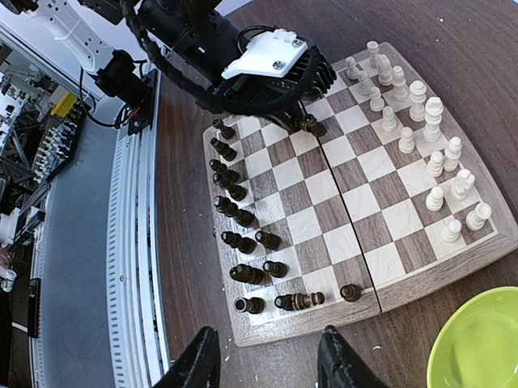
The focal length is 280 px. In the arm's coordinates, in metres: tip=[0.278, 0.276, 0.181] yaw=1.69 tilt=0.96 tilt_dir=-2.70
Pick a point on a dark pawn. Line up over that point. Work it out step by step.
Dark pawn: pixel (267, 238)
Where the gripper would land: (341, 325)
Gap right in the image ≈ -0.056 m
Gap up in the image ≈ 0.083 m
Image right, in the arm's axes = (cos(yaw), sin(yaw)) = (cos(1.69), sin(1.69)) = (-0.119, 0.993)
Image up, in the arm's axes = (-sin(yaw), cos(yaw)) = (-0.993, -0.119)
Move = gap right · image right + gap up · image up = -0.056 · (-0.119, 0.993) + 0.083 · (-0.993, -0.119) = (-0.076, -0.065) m
New position = tip + move = (0.278, 0.276) + (-0.076, -0.065) = (0.202, 0.211) m
Length of the move = √((-0.076)² + (-0.065)²) = 0.100 m
Lined up already (within 0.02 m)? 0.100 ≥ 0.02, so no
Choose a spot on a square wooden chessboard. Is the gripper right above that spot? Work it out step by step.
Square wooden chessboard: pixel (341, 194)
Where the gripper would land: (341, 325)
Gap right in the image ≈ 0.016 m
Gap up in the image ≈ 0.121 m
Image right, in the arm's axes = (cos(yaw), sin(yaw)) = (cos(1.69), sin(1.69)) = (-0.119, 0.993)
Image up, in the arm's axes = (-sin(yaw), cos(yaw)) = (-0.993, -0.119)
Move = gap right · image right + gap up · image up = 0.016 · (-0.119, 0.993) + 0.121 · (-0.993, -0.119) = (-0.122, 0.001) m
New position = tip + move = (0.278, 0.276) + (-0.122, 0.001) = (0.156, 0.277) m
Length of the move = √((-0.122)² + 0.001²) = 0.122 m
Lined up (within 0.02 m)? 0.122 ≥ 0.02, so no
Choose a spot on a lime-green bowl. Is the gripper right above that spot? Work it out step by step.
Lime-green bowl: pixel (473, 355)
Where the gripper would land: (341, 325)
Gap right in the image ≈ 0.119 m
Gap up in the image ≈ -0.047 m
Image right, in the arm's axes = (cos(yaw), sin(yaw)) = (cos(1.69), sin(1.69)) = (-0.119, 0.993)
Image up, in the arm's axes = (-sin(yaw), cos(yaw)) = (-0.993, -0.119)
Move = gap right · image right + gap up · image up = 0.119 · (-0.119, 0.993) + (-0.047) · (-0.993, -0.119) = (0.033, 0.124) m
New position = tip + move = (0.278, 0.276) + (0.033, 0.124) = (0.311, 0.400) m
Length of the move = √(0.033² + 0.124²) = 0.128 m
Lined up (within 0.02 m)? 0.128 ≥ 0.02, so no
